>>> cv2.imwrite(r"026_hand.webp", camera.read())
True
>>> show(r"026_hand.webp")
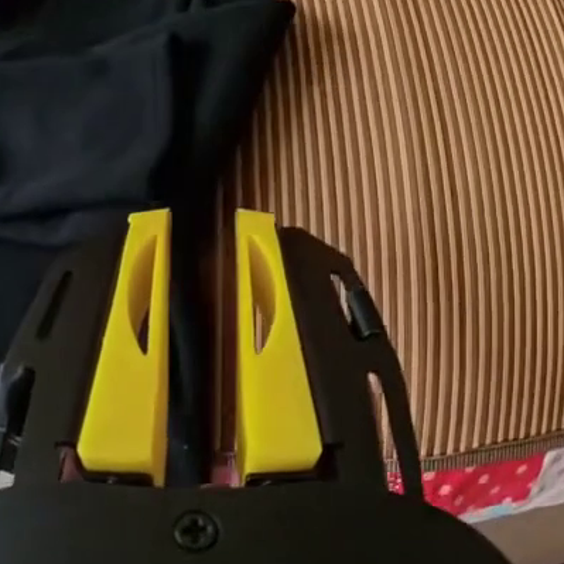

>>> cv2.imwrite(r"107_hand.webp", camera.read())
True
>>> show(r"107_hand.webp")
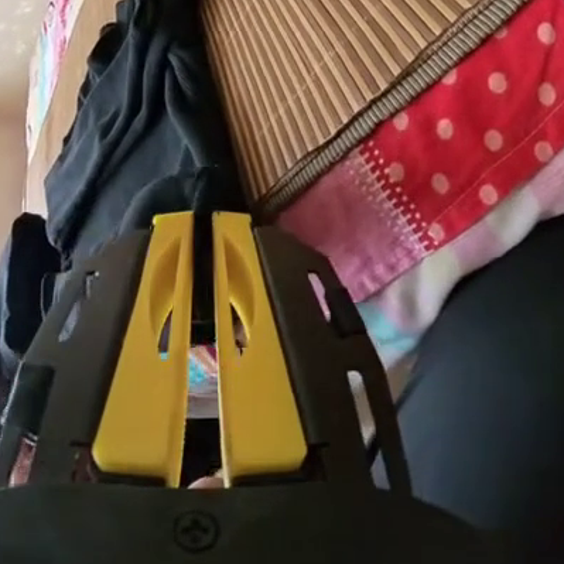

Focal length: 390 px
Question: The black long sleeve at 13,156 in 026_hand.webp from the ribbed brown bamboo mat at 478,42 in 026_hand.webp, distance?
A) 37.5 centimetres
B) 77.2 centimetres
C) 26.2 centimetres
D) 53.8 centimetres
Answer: A)

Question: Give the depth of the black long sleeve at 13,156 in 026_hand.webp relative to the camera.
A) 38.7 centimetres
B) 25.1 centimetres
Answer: B)

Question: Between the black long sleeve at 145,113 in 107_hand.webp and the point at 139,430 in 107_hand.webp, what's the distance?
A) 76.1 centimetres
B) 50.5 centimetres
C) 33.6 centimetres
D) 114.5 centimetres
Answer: C)

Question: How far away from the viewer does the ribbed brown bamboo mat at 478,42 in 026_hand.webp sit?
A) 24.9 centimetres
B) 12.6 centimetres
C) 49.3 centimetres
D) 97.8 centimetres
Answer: A)

